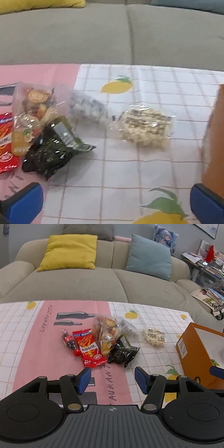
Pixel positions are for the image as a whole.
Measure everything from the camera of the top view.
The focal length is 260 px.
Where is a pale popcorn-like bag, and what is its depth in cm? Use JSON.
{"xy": [146, 129], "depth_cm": 39.1}
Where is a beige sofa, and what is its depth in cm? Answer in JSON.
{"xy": [121, 30], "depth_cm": 80.3}
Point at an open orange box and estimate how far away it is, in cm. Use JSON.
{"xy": [222, 148], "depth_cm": 27.0}
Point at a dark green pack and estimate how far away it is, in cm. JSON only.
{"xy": [52, 153], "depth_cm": 34.1}
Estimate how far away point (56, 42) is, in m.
0.693
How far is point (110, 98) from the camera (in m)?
0.492
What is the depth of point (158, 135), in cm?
38.2
